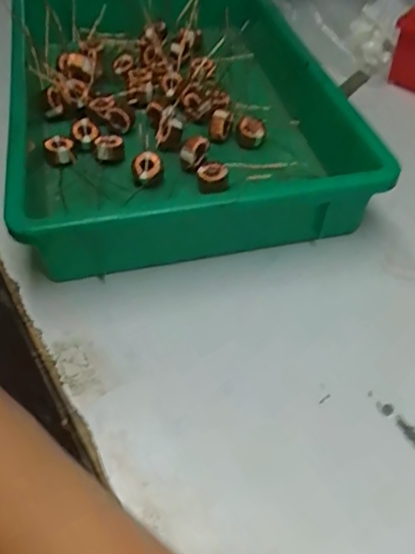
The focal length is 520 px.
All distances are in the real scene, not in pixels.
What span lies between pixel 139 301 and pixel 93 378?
0.189 ft

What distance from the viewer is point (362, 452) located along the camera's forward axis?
27.0cm

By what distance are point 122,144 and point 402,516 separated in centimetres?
32.1

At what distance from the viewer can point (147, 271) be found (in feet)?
1.15

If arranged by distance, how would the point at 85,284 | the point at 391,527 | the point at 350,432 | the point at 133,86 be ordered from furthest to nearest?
the point at 133,86 → the point at 85,284 → the point at 350,432 → the point at 391,527

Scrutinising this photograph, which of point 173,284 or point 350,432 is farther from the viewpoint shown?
point 173,284

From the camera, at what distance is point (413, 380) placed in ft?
0.98

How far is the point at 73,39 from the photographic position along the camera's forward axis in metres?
0.50

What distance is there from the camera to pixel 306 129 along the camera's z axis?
440 millimetres

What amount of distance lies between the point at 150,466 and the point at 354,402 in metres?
0.12

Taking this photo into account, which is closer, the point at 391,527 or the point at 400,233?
the point at 391,527

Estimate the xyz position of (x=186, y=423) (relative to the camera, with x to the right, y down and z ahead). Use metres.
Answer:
(-0.011, 0.078, 0.279)

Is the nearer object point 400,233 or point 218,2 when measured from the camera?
point 400,233

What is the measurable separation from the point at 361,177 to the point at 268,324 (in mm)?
110

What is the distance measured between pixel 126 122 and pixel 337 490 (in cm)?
31.8

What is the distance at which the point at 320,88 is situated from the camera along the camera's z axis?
16.20 inches

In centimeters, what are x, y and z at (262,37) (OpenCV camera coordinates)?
(5.4, -23.4, 50.5)

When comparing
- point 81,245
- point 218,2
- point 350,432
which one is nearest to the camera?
point 350,432

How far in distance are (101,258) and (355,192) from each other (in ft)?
0.55

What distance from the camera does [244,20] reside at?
1.792ft

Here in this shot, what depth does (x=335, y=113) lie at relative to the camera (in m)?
0.39

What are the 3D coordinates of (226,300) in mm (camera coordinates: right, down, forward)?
(12, 15, 329)

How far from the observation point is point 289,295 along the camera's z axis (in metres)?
0.33
